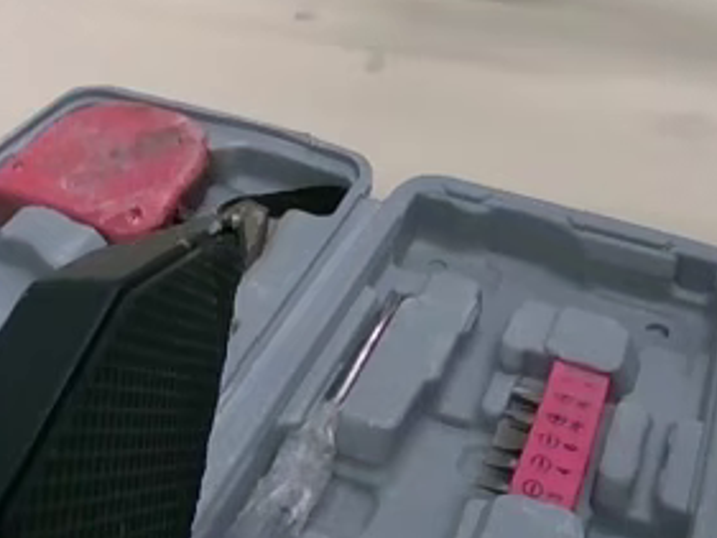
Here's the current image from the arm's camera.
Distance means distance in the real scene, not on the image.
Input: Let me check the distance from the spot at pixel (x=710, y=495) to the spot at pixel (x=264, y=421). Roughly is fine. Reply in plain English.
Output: Straight line: 110 millimeters.
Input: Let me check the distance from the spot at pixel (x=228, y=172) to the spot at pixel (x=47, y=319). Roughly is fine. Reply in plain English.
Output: Straight line: 281 millimeters.
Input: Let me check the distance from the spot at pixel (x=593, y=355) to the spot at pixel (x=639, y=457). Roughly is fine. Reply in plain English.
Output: Straight line: 33 millimeters.
